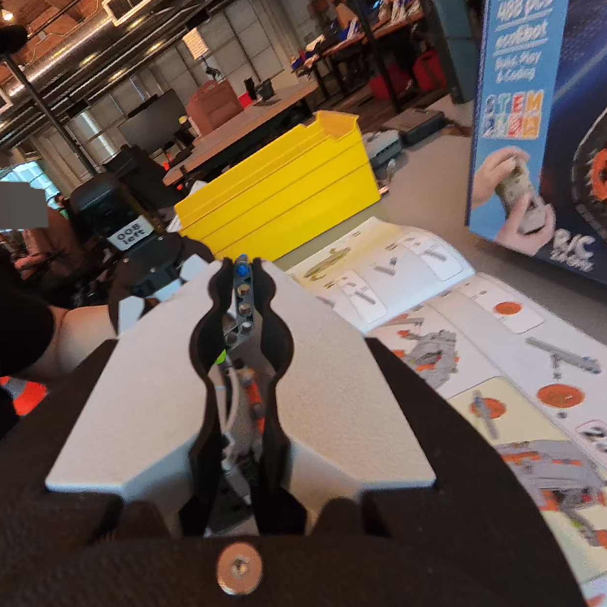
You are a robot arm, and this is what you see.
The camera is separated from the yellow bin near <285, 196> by 0.464 metres.
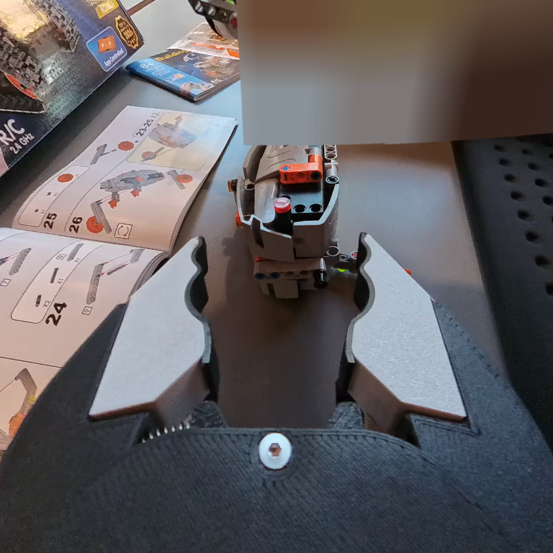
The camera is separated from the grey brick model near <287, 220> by 0.134 metres.
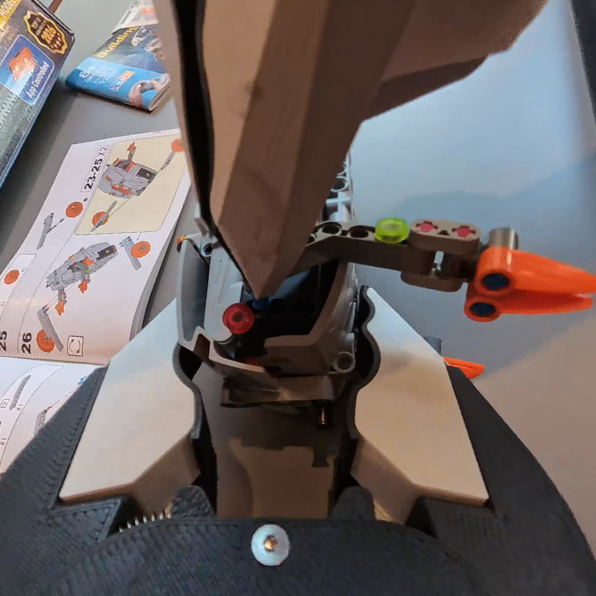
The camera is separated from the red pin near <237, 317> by 0.084 metres.
